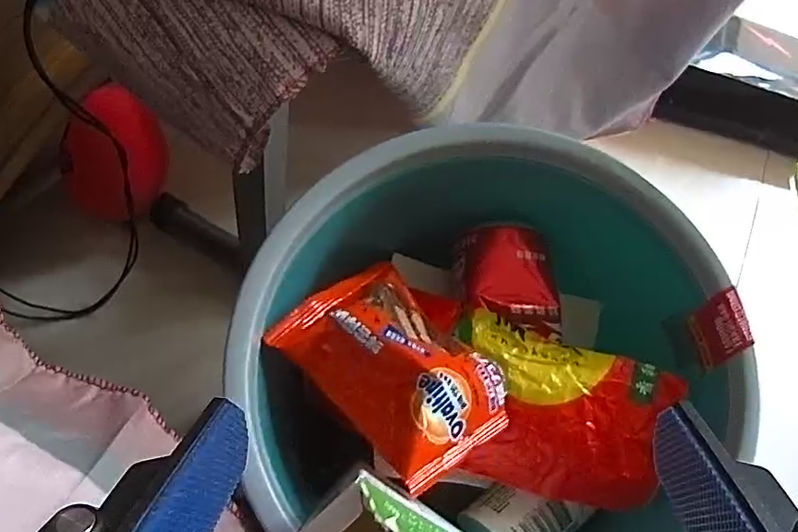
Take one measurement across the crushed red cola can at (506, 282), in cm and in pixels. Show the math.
Physical size ≈ 5.2 cm
Edges: (458, 282), (554, 282)
Size in pixels = 554 - 458 = 96 px
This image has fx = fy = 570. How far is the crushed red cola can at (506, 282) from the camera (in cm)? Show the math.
Depth = focal length × physical size / size in pixels = 570 × 5.2 / 96 = 30.9 cm
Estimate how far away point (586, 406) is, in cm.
24.6
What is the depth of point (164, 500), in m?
0.077
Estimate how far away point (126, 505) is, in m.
0.074
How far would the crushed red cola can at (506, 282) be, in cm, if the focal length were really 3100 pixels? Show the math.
Depth = focal length × physical size / size in pixels = 3100 × 5.2 / 96 = 167.9 cm
